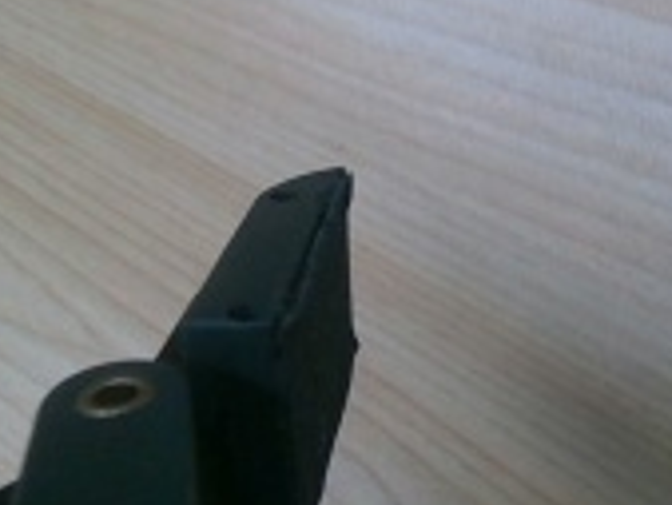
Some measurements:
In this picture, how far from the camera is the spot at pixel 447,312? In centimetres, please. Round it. ~14 cm
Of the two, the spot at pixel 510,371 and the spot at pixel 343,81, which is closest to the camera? the spot at pixel 510,371
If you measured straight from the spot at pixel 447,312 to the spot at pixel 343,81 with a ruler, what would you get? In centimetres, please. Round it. ~5 cm
